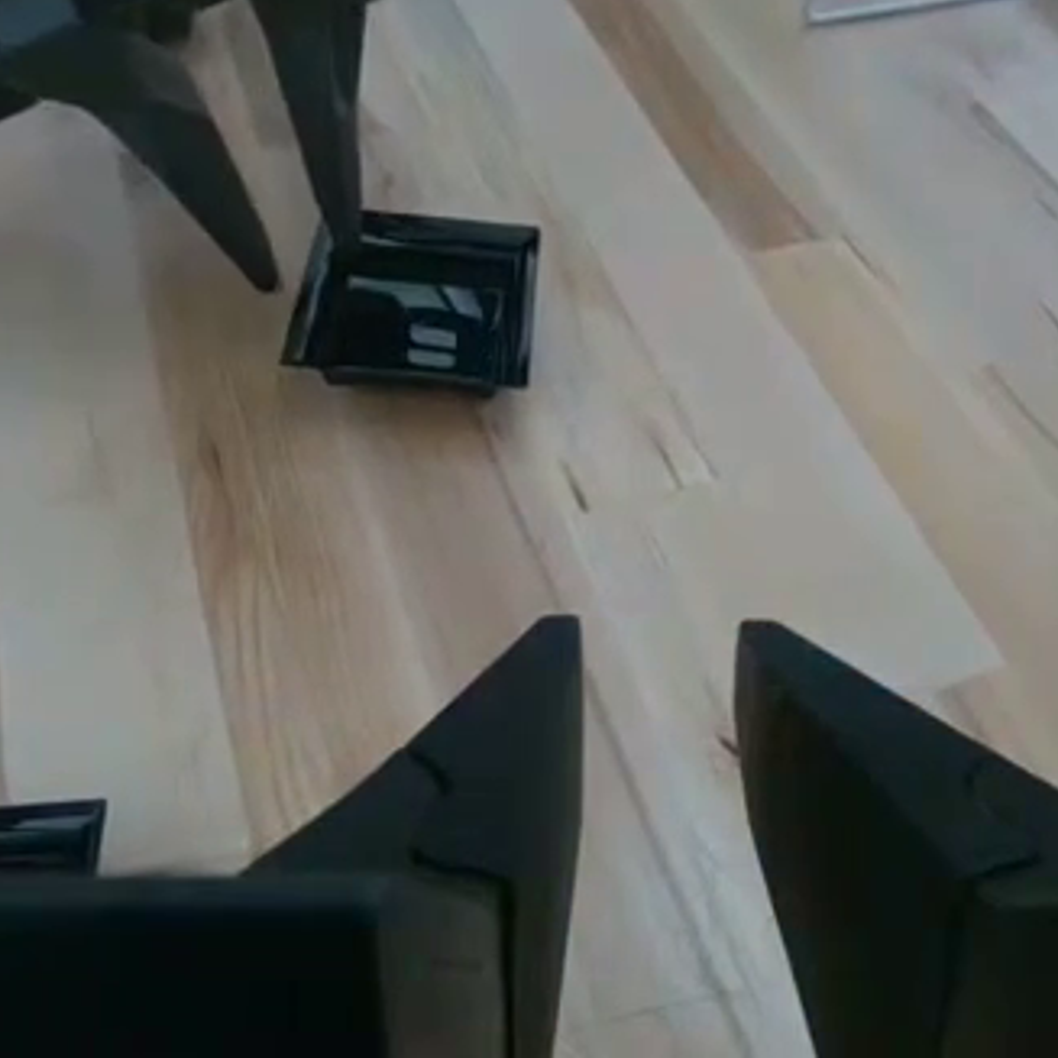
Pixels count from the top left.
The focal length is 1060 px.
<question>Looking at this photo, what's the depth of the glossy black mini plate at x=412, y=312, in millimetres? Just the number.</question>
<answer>292</answer>
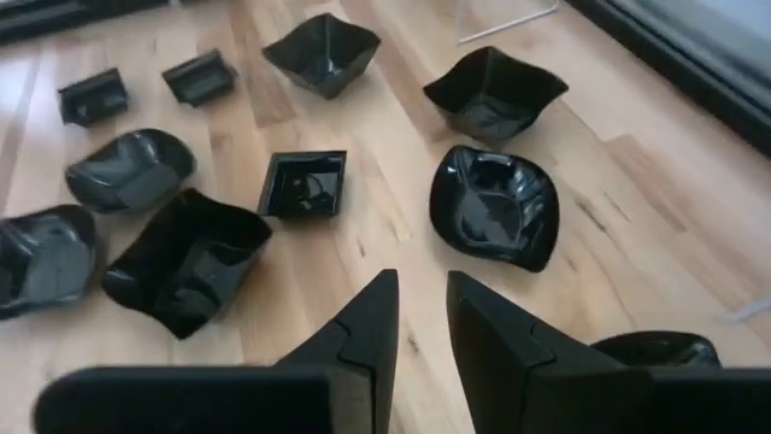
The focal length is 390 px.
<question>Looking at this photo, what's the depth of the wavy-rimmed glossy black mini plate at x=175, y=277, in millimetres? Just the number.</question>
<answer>268</answer>
